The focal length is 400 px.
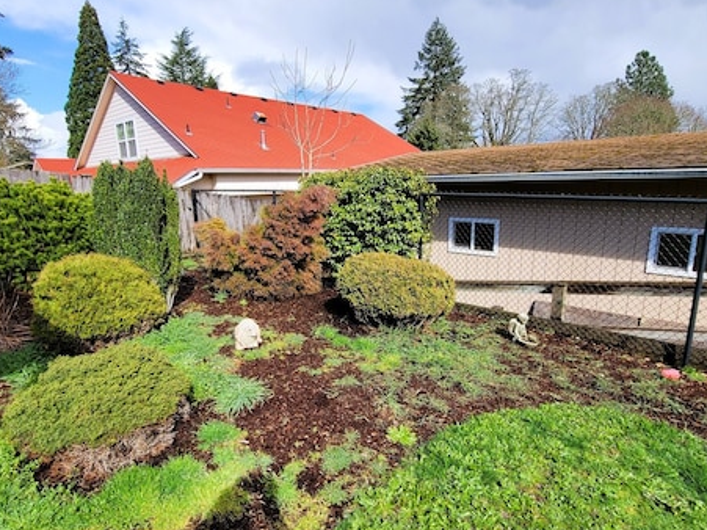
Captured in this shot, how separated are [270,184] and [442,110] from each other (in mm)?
18330

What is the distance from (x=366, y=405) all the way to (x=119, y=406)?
1864 millimetres

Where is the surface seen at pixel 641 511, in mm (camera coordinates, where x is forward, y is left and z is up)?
(2275, -1636, -1403)

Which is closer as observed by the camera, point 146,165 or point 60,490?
point 60,490

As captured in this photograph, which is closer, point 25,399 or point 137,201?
point 25,399

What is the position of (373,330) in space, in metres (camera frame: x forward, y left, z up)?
(5.16, -0.26, -0.85)

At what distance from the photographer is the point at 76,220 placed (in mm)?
6088

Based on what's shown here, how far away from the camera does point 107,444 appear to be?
8.12ft

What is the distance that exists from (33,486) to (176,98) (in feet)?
59.2

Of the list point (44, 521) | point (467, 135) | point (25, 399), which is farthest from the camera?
point (467, 135)

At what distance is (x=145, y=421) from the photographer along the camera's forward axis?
2622 mm

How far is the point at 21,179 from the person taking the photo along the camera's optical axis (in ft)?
25.5

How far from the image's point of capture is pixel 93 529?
208cm

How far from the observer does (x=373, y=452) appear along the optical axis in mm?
2813

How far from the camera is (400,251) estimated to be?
6657 mm

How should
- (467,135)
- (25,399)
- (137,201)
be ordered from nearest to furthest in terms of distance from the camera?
1. (25,399)
2. (137,201)
3. (467,135)

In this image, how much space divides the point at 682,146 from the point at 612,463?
20.6 ft

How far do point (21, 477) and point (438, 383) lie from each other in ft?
10.5

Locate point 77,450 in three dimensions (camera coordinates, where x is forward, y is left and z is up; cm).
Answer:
(247, 175, -118)

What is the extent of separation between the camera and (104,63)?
27095 millimetres

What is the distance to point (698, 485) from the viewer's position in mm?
2512

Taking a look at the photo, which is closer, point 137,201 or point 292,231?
point 137,201

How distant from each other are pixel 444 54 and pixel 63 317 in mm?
36412
